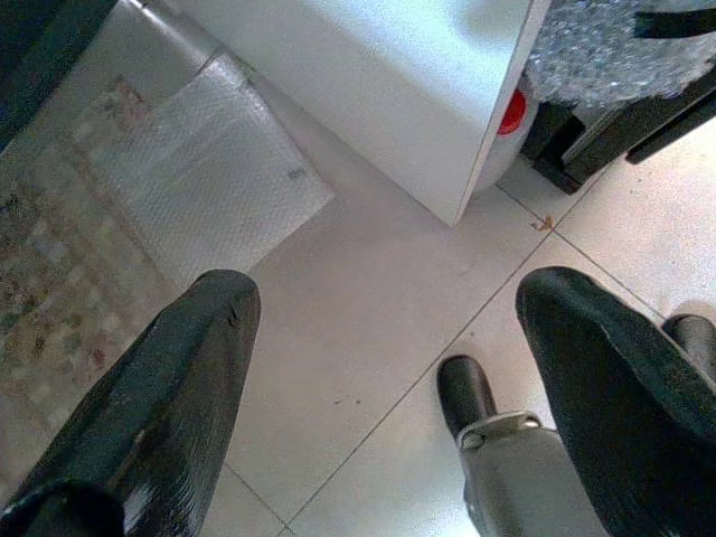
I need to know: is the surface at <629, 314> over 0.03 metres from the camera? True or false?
true
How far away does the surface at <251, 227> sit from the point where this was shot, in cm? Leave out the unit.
69.6
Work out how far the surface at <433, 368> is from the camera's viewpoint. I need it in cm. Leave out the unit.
64.2
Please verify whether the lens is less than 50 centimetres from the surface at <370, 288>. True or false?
false
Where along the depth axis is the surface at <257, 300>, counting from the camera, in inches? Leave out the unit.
4.0
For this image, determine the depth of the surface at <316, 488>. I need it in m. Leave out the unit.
0.652
